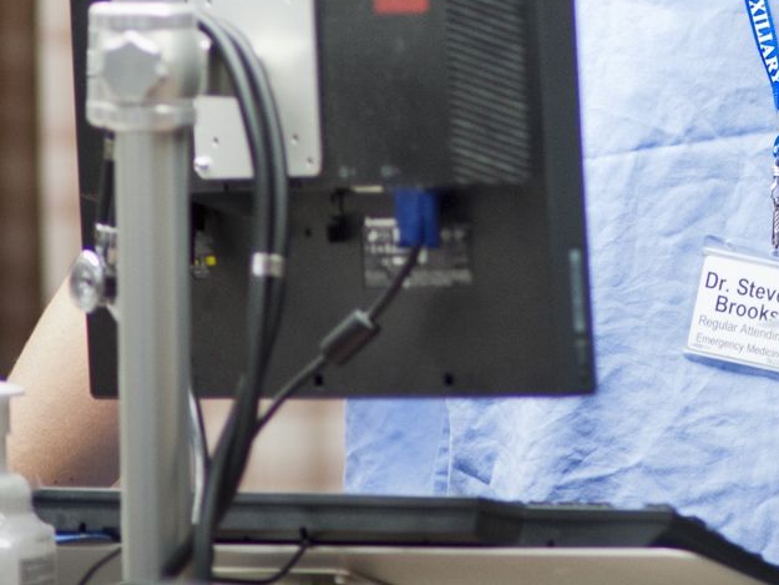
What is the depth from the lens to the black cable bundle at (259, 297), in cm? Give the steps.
Edge pixels: (216, 15), (209, 579)
True span across the view ≈ 28.1 cm
Span in the image = √((216 - 209)² + (579 - 15)²) = 564 px
Focal length ≈ 5430 px
Distance from the camera = focal length · true span / span in the image = 5430 · 28.1 / 564 = 270.5 cm
